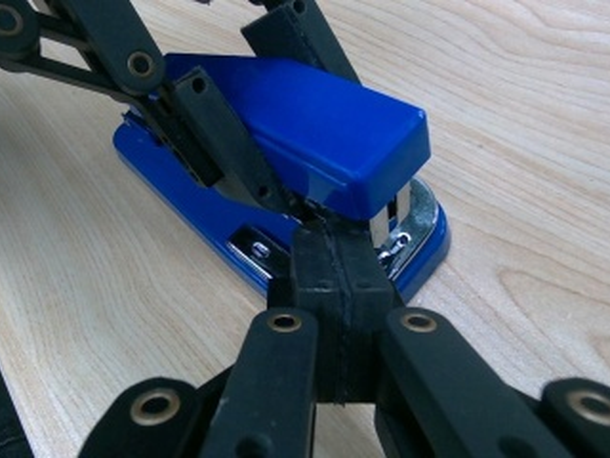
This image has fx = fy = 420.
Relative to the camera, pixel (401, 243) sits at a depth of 11.7 cm.
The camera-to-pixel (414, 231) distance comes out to 12.2 cm.
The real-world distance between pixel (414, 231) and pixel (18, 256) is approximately 14.8 cm.
